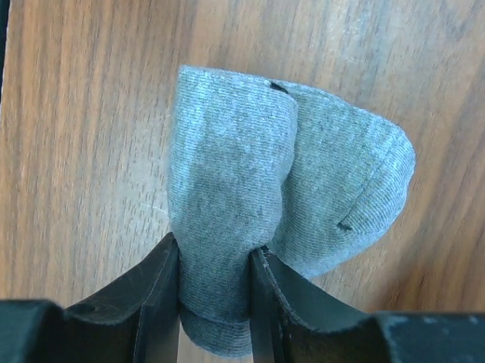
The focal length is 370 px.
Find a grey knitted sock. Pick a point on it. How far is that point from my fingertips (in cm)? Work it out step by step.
Where the fingertips would meet: at (215, 240), depth ~ 14.9 cm
Grey knitted sock: at (233, 149), depth ~ 11.9 cm
Ahead = object depth - fingertip depth = 11.9 - 14.9 = -3.0 cm
Right of the fingertips ~ 0.6 cm
Down from the fingertips ~ -3.3 cm
Straight-line distance = sqrt(ahead**2 + right**2 + down**2) = sqrt((-3.0)**2 + 0.6**2 + (-3.3)**2) = 4.5 cm
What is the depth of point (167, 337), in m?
0.09
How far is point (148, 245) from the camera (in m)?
0.17
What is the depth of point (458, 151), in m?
0.15
